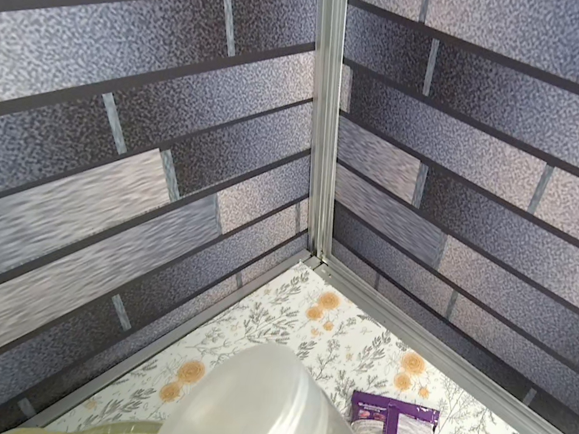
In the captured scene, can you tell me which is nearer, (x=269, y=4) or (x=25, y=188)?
(x=25, y=188)

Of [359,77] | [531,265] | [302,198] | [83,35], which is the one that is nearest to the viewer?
[83,35]

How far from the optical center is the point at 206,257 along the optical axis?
2.495 ft

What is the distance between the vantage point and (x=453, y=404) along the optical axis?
0.614 meters

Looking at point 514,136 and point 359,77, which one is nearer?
point 514,136

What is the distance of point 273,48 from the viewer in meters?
0.667

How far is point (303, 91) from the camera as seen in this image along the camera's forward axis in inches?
29.10

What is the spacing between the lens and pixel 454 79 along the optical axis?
0.559m

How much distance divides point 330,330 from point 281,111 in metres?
0.363

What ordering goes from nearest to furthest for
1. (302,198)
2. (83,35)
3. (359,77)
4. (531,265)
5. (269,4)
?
(83,35) → (531,265) → (269,4) → (359,77) → (302,198)

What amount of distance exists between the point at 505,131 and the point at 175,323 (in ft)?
2.001

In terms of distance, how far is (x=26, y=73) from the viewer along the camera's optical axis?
489 millimetres

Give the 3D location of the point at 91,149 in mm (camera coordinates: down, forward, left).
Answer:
(-72, 562, 226)

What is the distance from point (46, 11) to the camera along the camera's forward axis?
0.479 metres

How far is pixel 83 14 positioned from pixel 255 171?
12.56 inches

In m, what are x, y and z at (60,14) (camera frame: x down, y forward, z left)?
(-0.185, 0.487, 0.218)

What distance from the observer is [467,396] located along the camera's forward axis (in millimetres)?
622

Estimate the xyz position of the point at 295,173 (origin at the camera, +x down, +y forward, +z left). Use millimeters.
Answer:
(-74, 820, -20)

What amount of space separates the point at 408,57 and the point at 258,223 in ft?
1.246

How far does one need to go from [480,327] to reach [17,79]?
690 millimetres

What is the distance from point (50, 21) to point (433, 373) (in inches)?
25.83

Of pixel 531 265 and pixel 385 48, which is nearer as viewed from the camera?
pixel 531 265

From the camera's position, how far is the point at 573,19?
1.389 feet
